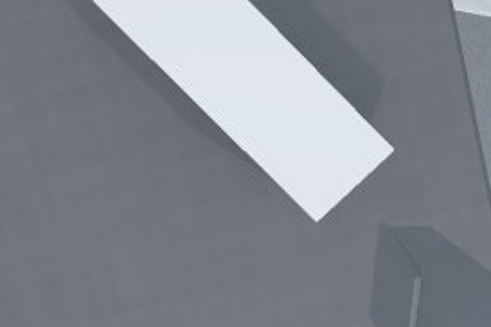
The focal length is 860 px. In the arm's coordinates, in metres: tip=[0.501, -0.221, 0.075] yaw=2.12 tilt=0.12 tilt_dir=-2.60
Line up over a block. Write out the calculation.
Block: at (241, 72)
Spot straight below the gripper: (123, 123)
Offset right in the image ≈ 0.032 m
Offset up in the image ≈ 0.020 m
Image right, in the arm's axes = (cos(yaw), sin(yaw)) = (cos(2.12), sin(2.12)) = (-0.522, 0.853)
Image up, in the arm's axes = (-sin(yaw), cos(yaw)) = (-0.853, -0.522)
Move = offset right · image right + offset up · image up = 0.032 · (-0.522, 0.853) + 0.020 · (-0.853, -0.522) = (-0.034, 0.017) m
New position = tip + move = (0.501, -0.221) + (-0.034, 0.017) = (0.467, -0.204) m
Distance to move = √((-0.034)² + 0.017²) = 0.038 m
Lined up before the move (within 0.02 m)? 0.038 ≥ 0.02, so no
